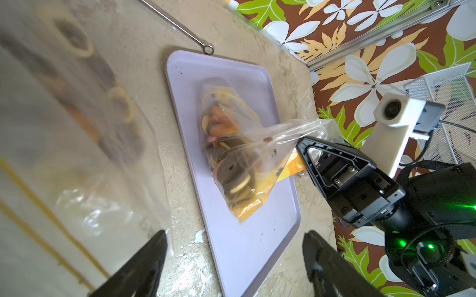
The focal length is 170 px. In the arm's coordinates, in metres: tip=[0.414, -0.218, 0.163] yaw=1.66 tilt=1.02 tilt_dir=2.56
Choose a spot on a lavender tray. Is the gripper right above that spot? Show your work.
Lavender tray: pixel (244, 244)
Going straight down, the gripper lands at: (148, 217)
Gap right in the image: about 0.167 m
Gap up in the image: about -0.056 m
Image right, in the arm's axes = (cos(yaw), sin(yaw)) = (cos(1.66), sin(1.66)) = (-0.089, 0.996)
Image up, in the arm's axes = (-sin(yaw), cos(yaw)) = (-0.996, -0.089)
Move = gap right * image right + gap up * image up = 0.167 * (-0.089, 0.996) + (-0.056) * (-0.996, -0.089) = (0.041, 0.171) m
New position = tip + move = (0.414, -0.218) + (0.041, 0.171) = (0.455, -0.047) m
Distance to move = sqrt(0.041^2 + 0.171^2) = 0.176 m
Lined up (within 0.02 m)? 0.176 >= 0.02, so no
